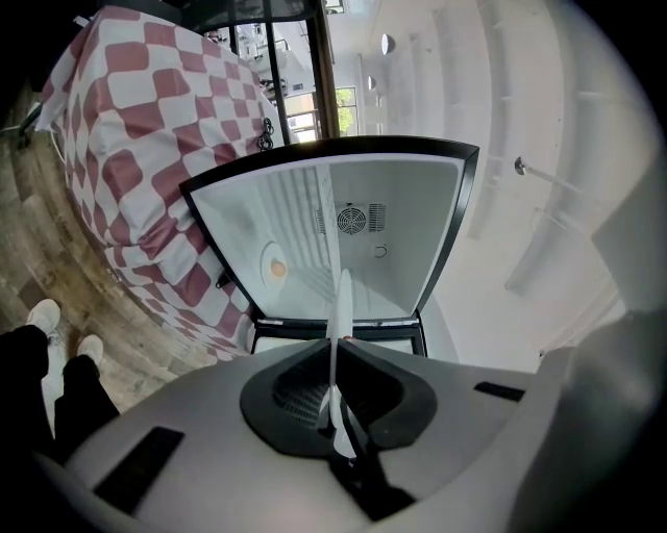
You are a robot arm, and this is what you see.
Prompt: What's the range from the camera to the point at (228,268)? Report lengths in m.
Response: 0.31

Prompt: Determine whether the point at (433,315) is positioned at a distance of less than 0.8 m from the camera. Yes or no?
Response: no

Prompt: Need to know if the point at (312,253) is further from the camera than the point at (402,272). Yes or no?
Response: yes

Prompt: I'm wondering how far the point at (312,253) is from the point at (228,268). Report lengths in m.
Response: 0.27

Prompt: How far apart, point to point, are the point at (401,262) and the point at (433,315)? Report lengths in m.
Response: 2.13

